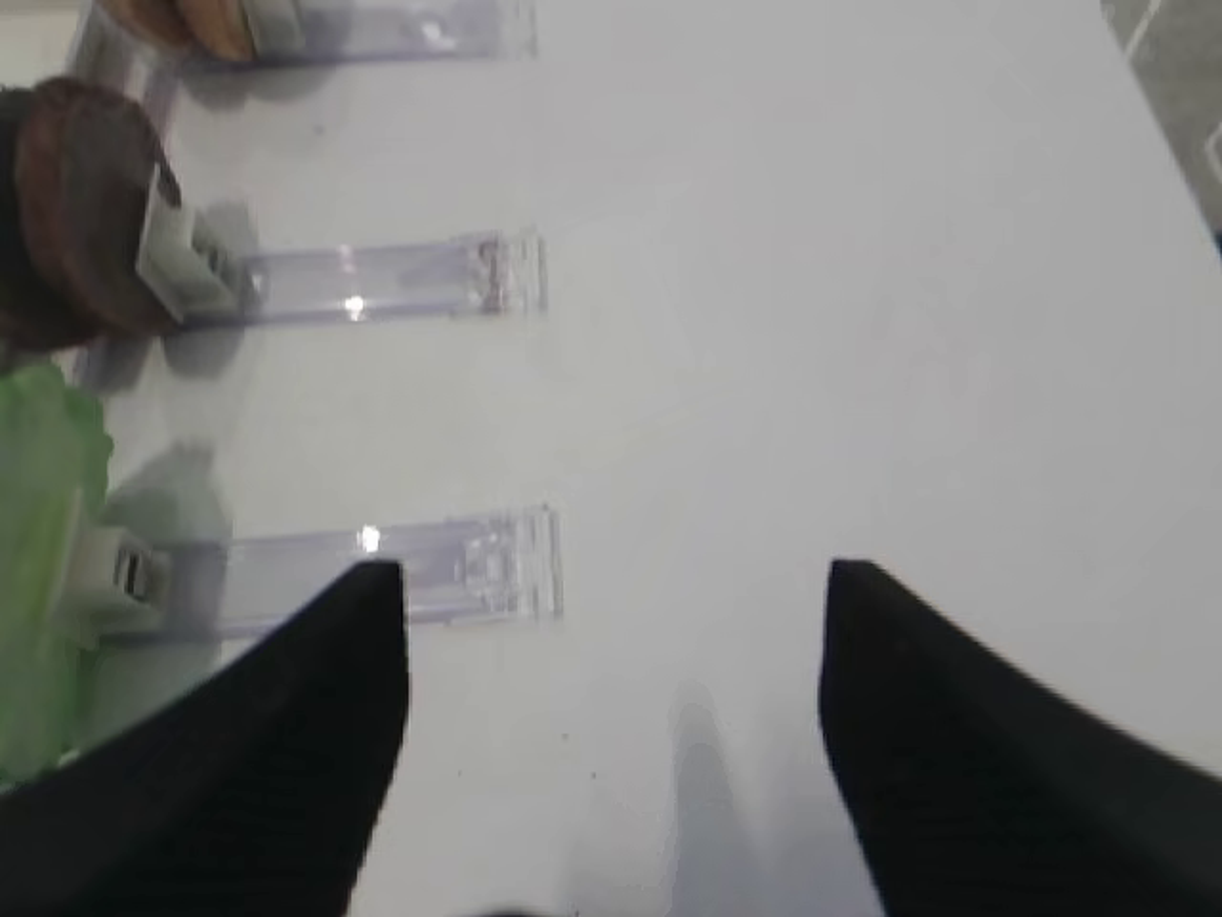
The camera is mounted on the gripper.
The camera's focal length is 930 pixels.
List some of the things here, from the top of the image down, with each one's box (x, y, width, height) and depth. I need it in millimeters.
1. brown burger patty: [15, 78, 166, 258], 300 mm
2. brown burger patty: [0, 90, 101, 260], 307 mm
3. green lettuce: [0, 363, 113, 420], 276 mm

